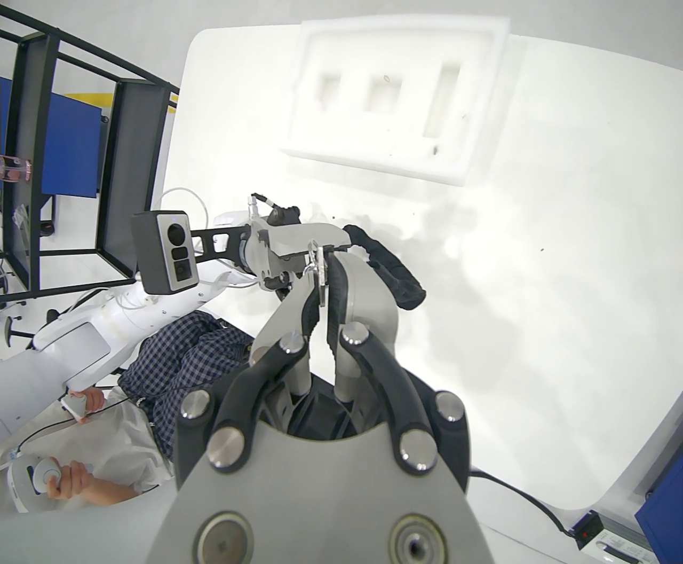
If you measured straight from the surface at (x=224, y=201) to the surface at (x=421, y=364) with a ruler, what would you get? Somewhere around 49.8 centimeters.
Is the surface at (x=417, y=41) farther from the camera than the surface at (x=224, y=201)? no
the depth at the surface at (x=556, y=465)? It's 33.2 centimeters away.
